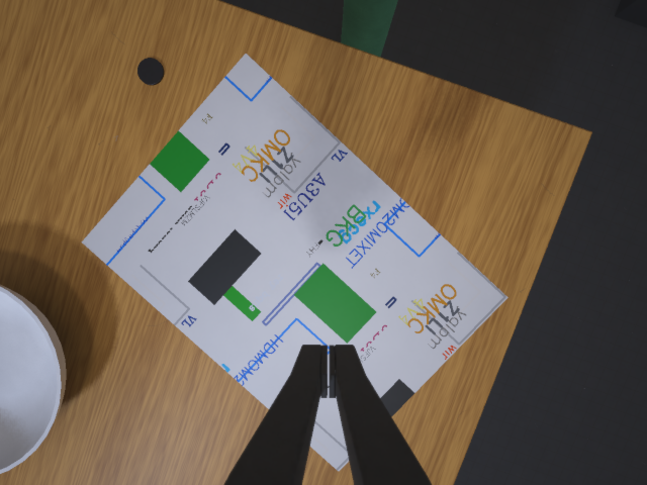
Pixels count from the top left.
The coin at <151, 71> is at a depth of 246 millimetres.
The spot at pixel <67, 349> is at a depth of 262 millimetres.
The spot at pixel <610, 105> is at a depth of 835 millimetres.
